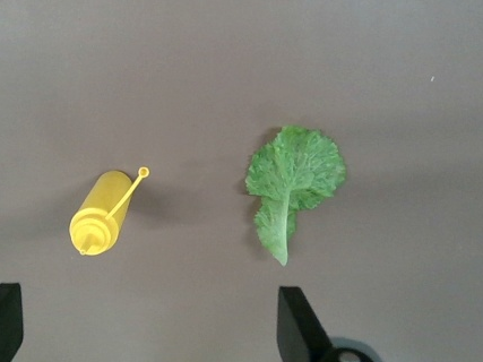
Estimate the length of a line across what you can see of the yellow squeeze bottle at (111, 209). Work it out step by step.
Physical size ~ 4.6 cm
Opposite edges: (86, 197), (125, 216)
Size in pixels = sqrt((125 - 86)**2 + (216 - 197)**2) = 43 px
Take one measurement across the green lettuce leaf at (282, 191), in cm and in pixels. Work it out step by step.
Physical size ~ 14.1 cm
Opposite edges: (257, 227), (322, 135)
Size in pixels = sqrt((322 - 257)**2 + (227 - 135)**2) = 113 px
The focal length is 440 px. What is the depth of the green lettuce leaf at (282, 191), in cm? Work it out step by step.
Distance from the camera = focal length * physical size / size in pixels = 440 * 14.1 / 113 = 54.9 cm
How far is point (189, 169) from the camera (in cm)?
55.8
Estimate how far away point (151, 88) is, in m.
0.537
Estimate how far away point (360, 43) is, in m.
0.529
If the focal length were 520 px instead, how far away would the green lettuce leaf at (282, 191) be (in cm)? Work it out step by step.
Distance from the camera = focal length * physical size / size in pixels = 520 * 14.1 / 113 = 64.9 cm
